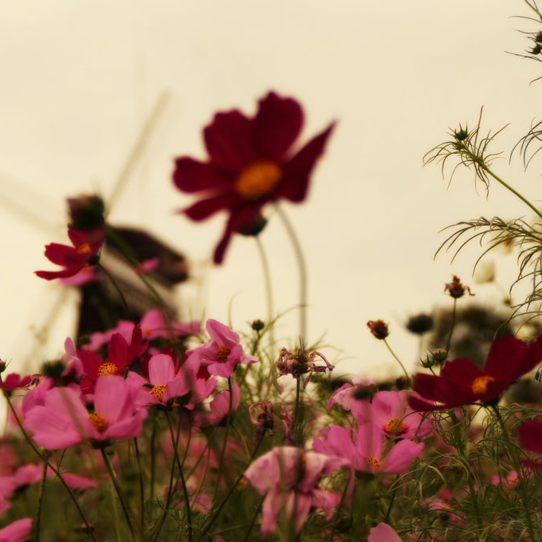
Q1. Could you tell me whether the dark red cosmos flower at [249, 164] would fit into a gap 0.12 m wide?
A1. yep

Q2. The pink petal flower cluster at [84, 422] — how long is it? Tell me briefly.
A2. Judging from the image, the pink petal flower cluster at [84, 422] is about 0.070 m long.

